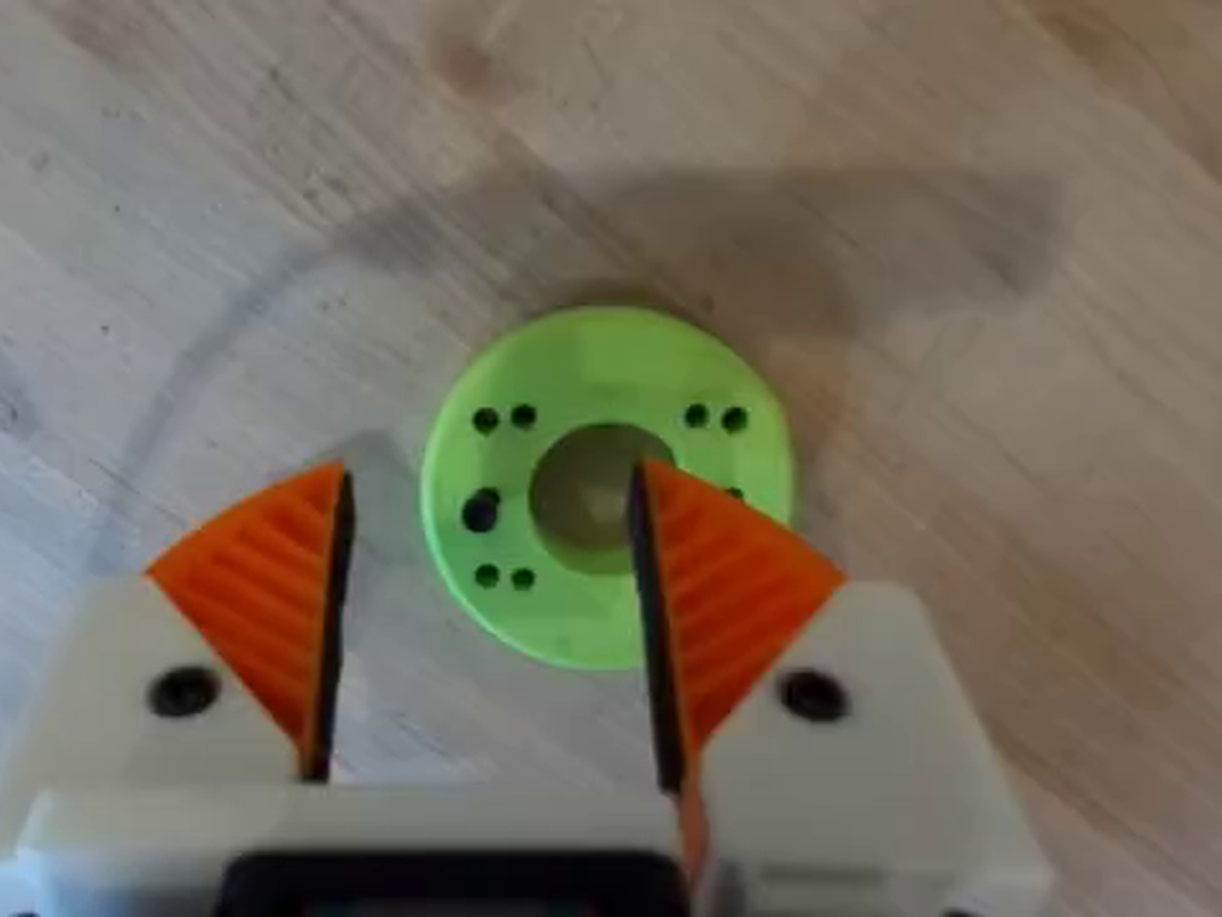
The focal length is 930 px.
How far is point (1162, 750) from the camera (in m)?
0.248
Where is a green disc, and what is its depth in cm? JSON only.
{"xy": [604, 385], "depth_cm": 21.2}
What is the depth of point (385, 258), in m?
0.225
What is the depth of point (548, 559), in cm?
22.3
